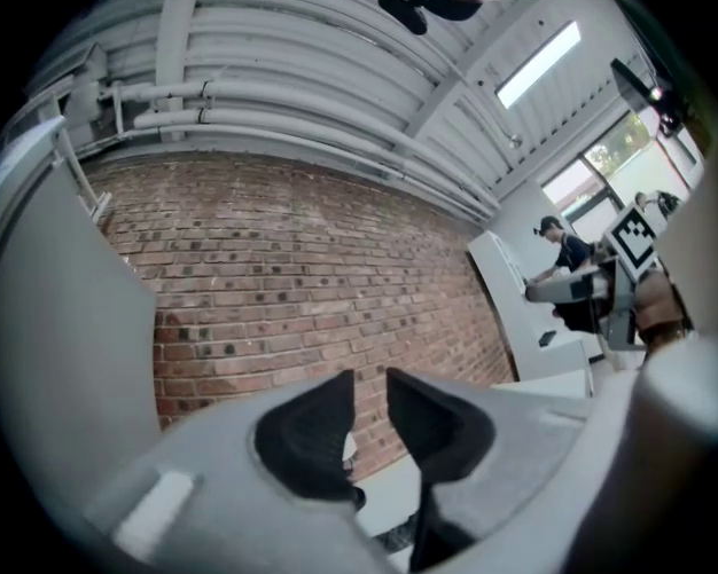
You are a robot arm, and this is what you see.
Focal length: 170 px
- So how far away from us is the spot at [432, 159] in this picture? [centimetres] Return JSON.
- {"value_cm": 115.9}
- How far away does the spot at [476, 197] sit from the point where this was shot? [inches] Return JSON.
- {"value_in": 71.7}
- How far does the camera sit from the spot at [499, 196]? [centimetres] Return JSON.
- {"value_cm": 191.1}
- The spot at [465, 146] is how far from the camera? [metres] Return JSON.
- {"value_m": 1.371}
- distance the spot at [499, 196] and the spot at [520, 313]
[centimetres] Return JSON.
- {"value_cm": 189.1}
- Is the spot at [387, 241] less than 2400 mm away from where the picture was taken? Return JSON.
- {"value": true}
